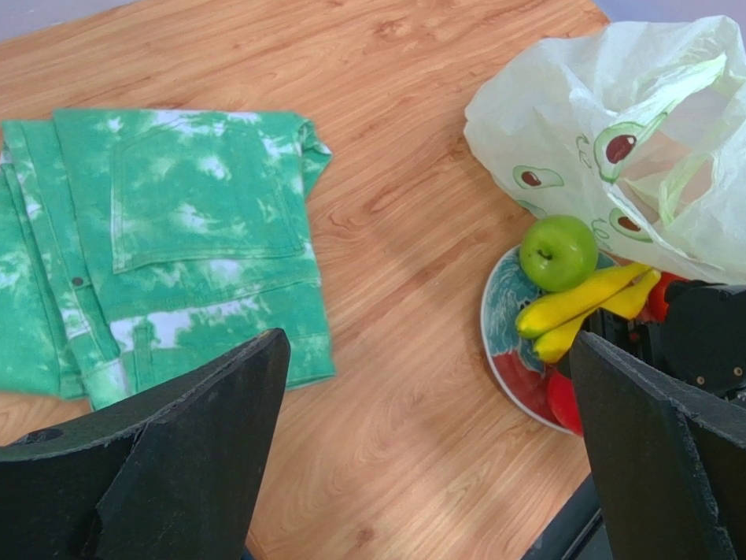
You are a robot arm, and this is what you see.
the on-screen vertical direction for getting the plate at pixel <502, 348> to the green apple is up
The direction the plate at pixel <502, 348> must move sideways to be horizontally centred in the image is left.
the way the green apple has to move sideways to be horizontally centred in the shot: left.
